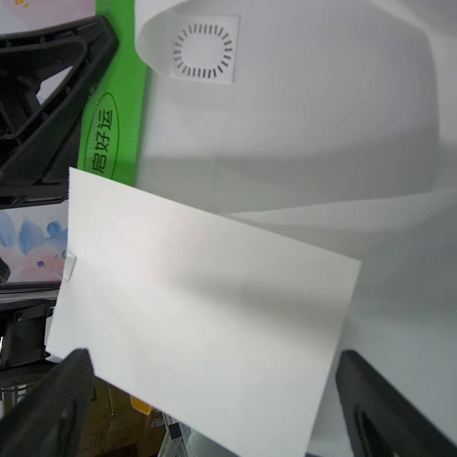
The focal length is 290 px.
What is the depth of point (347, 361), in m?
0.086
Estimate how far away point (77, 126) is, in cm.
14.2
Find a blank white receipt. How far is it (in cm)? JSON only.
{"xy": [205, 290], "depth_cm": 11.6}
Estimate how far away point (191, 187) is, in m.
0.131
